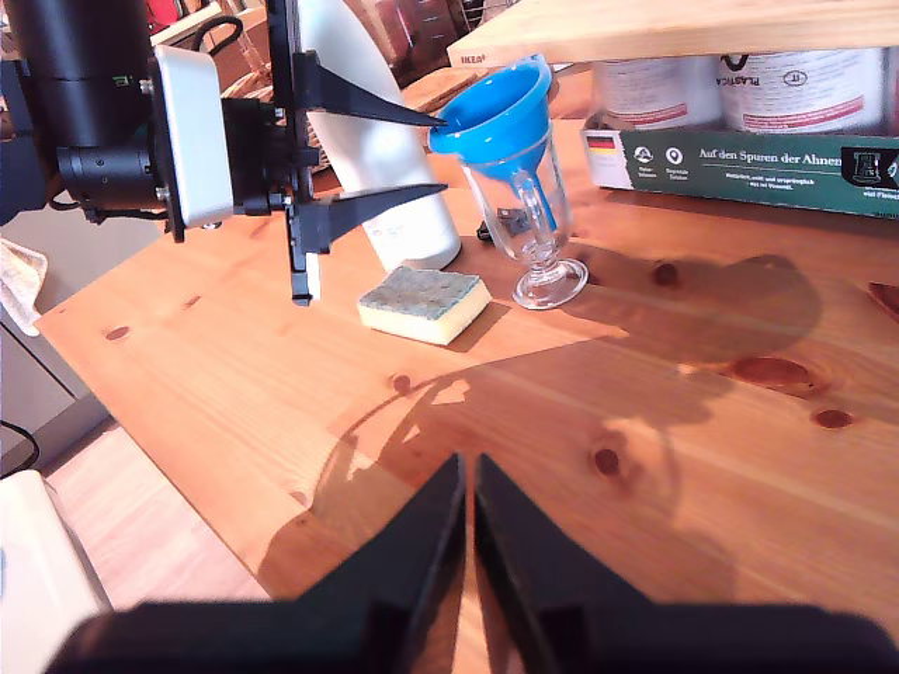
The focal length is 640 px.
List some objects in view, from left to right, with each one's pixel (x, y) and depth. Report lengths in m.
- white cloth: [23, 271], 1.720 m
- yellow sponge: [433, 306], 0.446 m
- blue funnel: [499, 127], 0.350 m
- clear glass cup: [521, 197], 0.391 m
- wooden board: [714, 416], 0.319 m
- green cardboard box: [856, 174], 0.375 m

